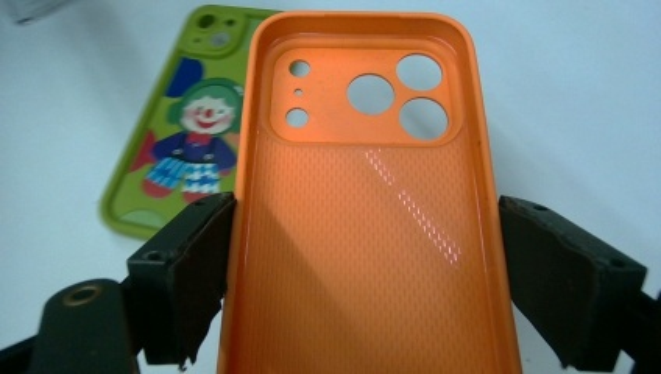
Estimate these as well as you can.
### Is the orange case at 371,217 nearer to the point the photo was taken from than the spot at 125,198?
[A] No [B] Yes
B

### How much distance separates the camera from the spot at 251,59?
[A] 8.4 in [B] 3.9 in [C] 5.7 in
B

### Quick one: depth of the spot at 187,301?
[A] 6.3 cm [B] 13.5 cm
A

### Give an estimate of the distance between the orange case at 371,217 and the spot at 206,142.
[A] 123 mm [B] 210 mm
A

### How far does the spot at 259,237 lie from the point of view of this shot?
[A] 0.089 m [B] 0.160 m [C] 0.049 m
A

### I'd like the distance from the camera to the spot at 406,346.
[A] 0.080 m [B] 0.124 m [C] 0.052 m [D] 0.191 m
A

